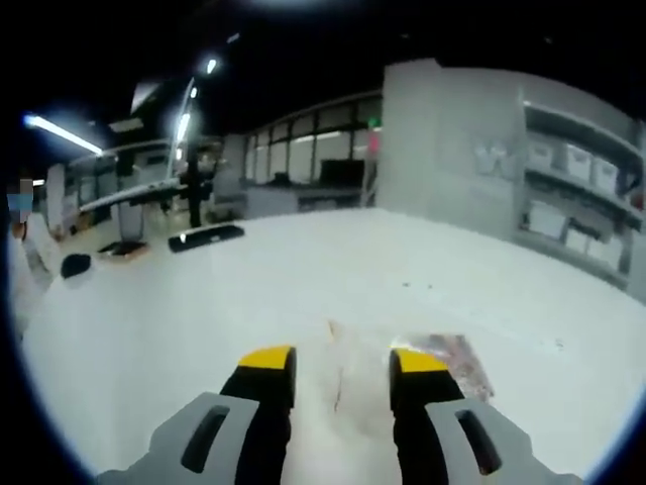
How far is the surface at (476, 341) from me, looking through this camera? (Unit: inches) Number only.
7

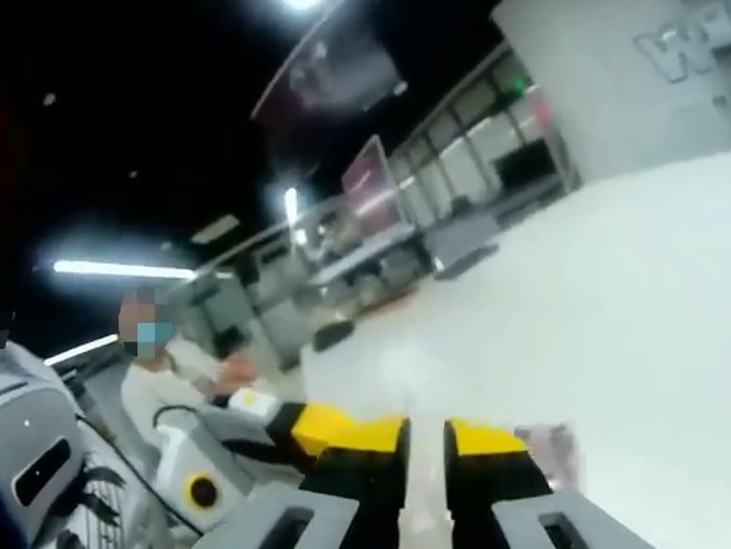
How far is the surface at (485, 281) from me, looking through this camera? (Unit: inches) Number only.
20

